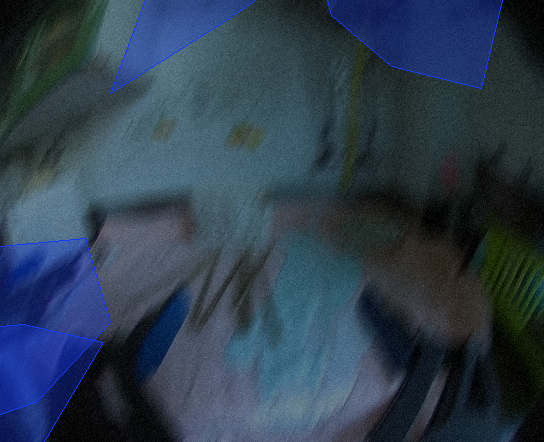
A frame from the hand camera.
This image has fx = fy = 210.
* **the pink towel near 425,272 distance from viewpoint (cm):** 35.2
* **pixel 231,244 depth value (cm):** 50.0
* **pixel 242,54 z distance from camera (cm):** 43.5
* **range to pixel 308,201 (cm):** 61.3
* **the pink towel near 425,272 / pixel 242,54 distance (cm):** 72.5
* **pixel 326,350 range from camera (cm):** 25.0
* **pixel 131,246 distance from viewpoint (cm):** 50.5
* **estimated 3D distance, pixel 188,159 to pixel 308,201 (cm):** 37.6
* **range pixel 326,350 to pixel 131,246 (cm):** 55.7
